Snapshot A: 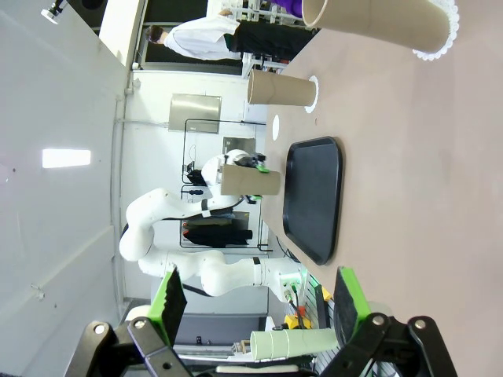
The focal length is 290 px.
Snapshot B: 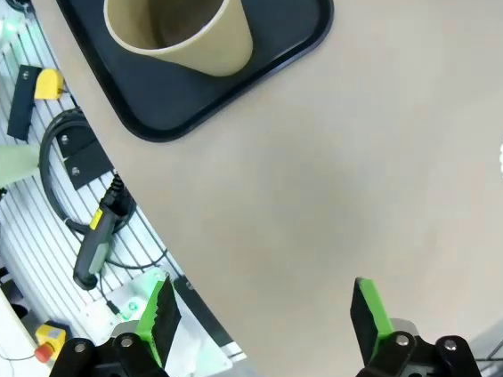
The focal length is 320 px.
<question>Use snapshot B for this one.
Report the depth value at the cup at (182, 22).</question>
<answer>31.1 cm</answer>
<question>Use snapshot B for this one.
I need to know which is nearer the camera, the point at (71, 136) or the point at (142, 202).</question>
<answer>the point at (142, 202)</answer>
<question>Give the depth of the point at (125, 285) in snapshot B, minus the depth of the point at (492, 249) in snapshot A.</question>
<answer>34.9 cm</answer>
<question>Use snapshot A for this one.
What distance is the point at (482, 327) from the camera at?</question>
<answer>18.6 cm</answer>
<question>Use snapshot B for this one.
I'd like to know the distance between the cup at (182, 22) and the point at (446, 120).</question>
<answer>30.3 cm</answer>
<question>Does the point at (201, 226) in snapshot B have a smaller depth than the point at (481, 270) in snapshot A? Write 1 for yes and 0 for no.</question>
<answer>0</answer>
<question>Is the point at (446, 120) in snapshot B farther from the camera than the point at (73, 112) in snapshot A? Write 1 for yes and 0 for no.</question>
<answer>0</answer>
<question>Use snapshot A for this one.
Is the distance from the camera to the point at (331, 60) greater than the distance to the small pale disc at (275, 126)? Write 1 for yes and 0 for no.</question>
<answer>0</answer>
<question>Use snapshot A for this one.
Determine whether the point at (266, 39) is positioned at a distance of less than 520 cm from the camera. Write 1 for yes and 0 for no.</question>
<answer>1</answer>
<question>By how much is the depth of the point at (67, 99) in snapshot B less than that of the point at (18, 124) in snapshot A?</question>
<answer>112.7 cm</answer>
